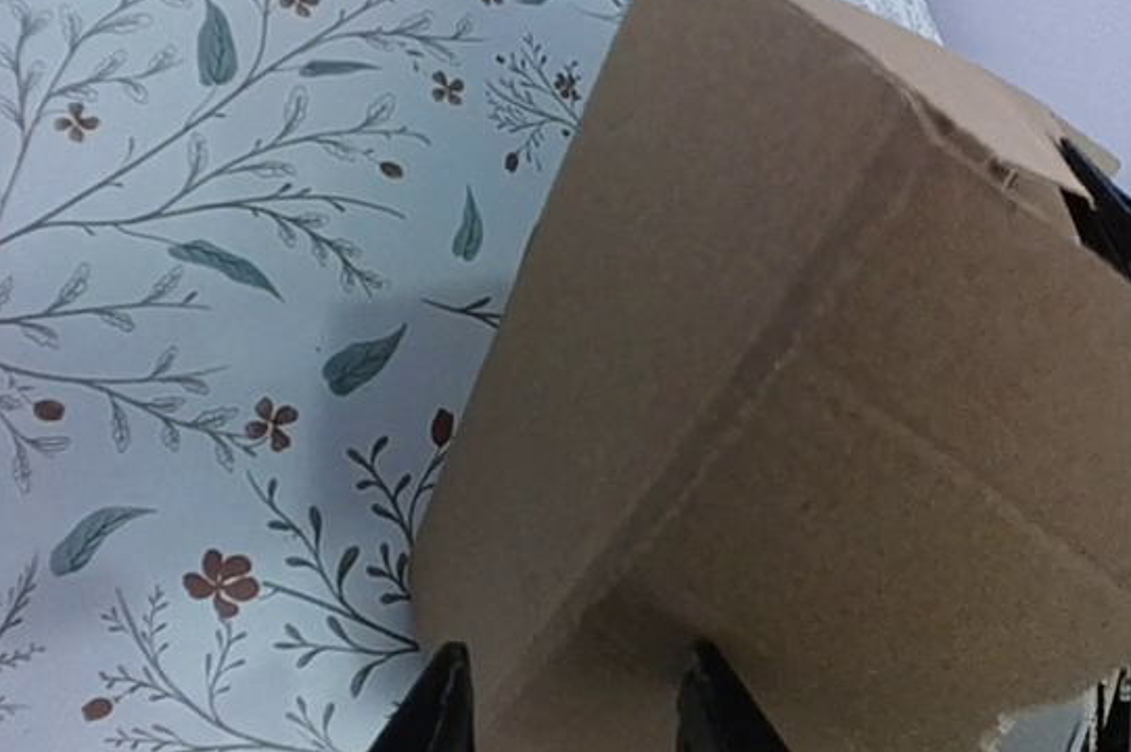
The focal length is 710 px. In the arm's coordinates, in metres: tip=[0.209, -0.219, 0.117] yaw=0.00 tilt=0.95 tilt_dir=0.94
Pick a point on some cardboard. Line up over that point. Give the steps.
Cardboard: at (822, 412)
Where the gripper would land: (527, 662)
Offset right in the picture ≈ 0.000 m
Offset up in the picture ≈ 0.034 m
Picture right, in the arm's axes = (cos(yaw), sin(yaw)) = (cos(0.00), sin(0.00)) = (1.000, 0.000)
Picture up, in the arm's axes = (-sin(yaw), cos(yaw)) = (0.000, 1.000)
Move = offset right * picture right + offset up * picture up = 0.000 * (1.000, 0.000) + 0.034 * (0.000, 1.000) = (0.000, 0.034) m
Target = tip + move = (0.209, -0.219) + (0.000, 0.034) = (0.209, -0.185) m
Length of the move = sqrt(0.000^2 + 0.034^2) = 0.034 m
Lined up before the move (within 0.02 m)? 0.034 >= 0.02, so no
